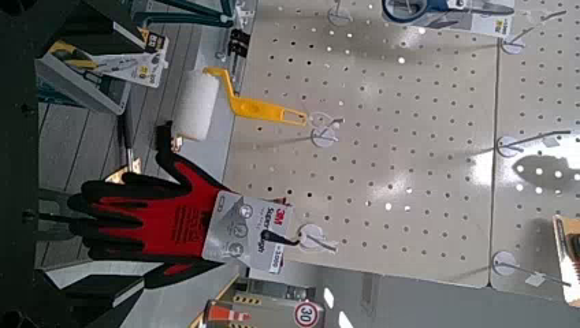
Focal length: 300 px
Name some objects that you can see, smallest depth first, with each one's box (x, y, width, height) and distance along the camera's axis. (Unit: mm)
- yellow handle paint roller: [172, 67, 136, 74]; 350 mm
- metal pegboard hook: [260, 224, 78, 29]; 413 mm
- metal pegboard hook: [491, 251, 81, 36]; 417 mm
- metal pegboard hook: [309, 112, 36, 36]; 440 mm
- metal pegboard hook: [495, 130, 77, 27]; 445 mm
- metal pegboard hook: [328, 0, 25, 26]; 476 mm
- metal pegboard hook: [501, 11, 65, 44]; 476 mm

